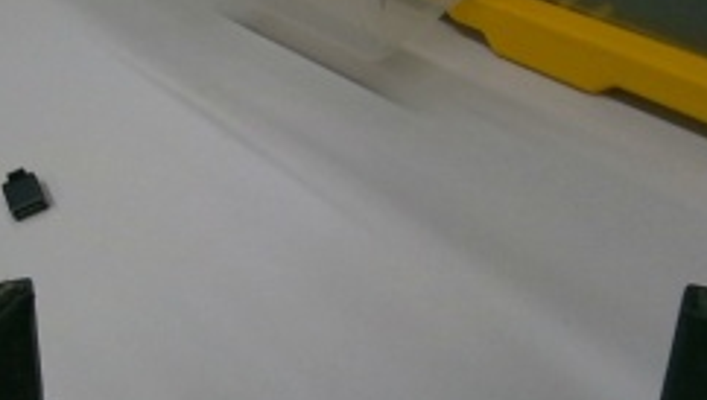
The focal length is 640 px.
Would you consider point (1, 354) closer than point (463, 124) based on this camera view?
Yes

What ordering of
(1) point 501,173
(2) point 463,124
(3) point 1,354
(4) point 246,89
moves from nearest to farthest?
1. (3) point 1,354
2. (1) point 501,173
3. (2) point 463,124
4. (4) point 246,89

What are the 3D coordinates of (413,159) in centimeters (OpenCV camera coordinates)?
(2.3, -1.6, 26.1)

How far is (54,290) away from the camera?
0.218 meters

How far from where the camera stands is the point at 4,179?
0.853 ft

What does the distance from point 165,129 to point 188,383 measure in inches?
5.04

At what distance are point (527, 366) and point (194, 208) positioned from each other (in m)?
0.133

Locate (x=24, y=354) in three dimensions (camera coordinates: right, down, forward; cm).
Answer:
(-4.3, 2.0, 7.8)

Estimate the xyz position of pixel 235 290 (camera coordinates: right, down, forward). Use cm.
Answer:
(-4.2, 3.2, 21.7)

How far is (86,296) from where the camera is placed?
216 mm

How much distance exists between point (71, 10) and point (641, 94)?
0.295 metres

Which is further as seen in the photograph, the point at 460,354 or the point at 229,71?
the point at 229,71

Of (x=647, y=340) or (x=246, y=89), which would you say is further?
(x=246, y=89)

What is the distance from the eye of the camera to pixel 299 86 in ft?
0.971

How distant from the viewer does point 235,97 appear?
292mm

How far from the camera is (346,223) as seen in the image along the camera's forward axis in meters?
0.238

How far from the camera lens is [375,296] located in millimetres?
215

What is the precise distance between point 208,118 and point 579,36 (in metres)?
0.159

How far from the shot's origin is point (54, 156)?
0.882ft

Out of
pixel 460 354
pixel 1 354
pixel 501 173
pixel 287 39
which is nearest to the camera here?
pixel 1 354

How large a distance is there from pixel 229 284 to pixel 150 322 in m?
0.030

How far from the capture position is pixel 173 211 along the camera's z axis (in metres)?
0.244

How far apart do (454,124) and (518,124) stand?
0.026m
